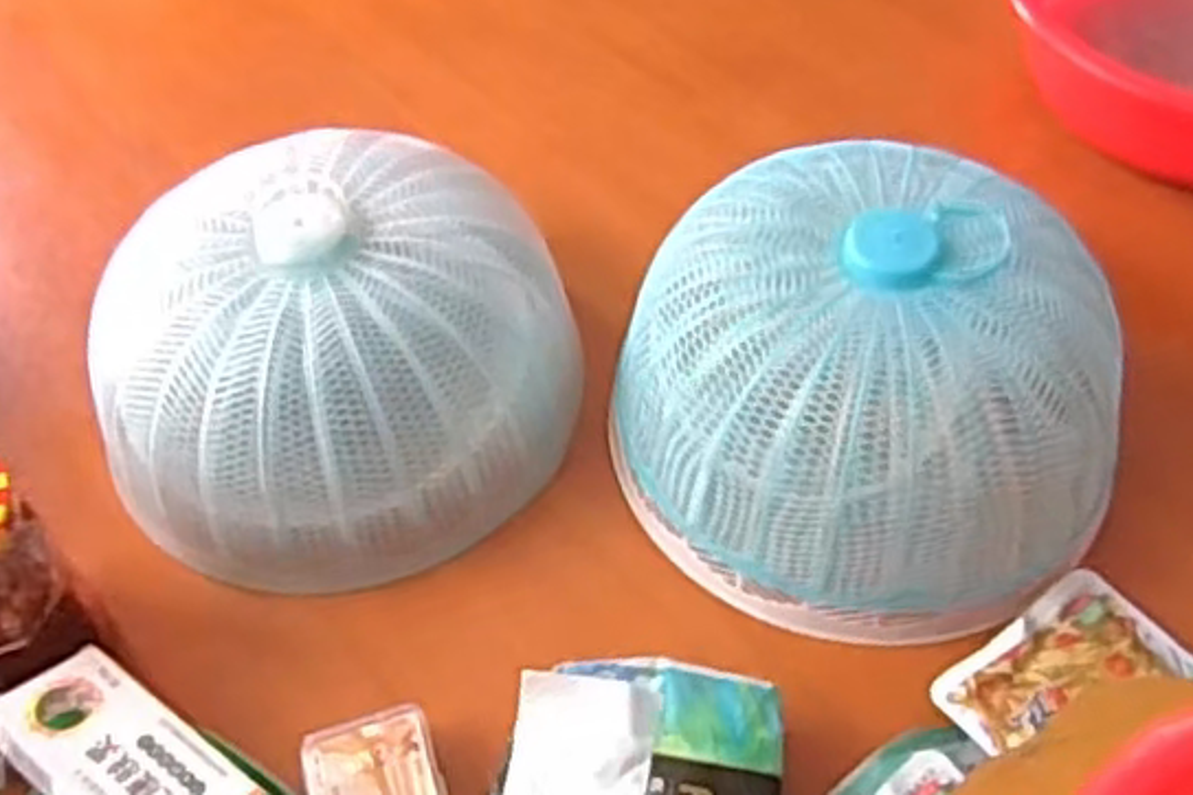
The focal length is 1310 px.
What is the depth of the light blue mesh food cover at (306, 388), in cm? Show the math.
Edges: (87, 361), (583, 361)
Actual size ≈ 24.7 cm
Apparent size = 583 − 87 = 496 px
Distance = focal length × actual size / apparent size = 1310 × 24.7 / 496 = 65.2 cm
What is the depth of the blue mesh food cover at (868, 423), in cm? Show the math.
Edges: (609, 397), (1124, 397)
Actual size ≈ 23.9 cm
Apparent size = 1124 − 609 = 515 px
Distance = focal length × actual size / apparent size = 1310 × 23.9 / 515 = 60.8 cm
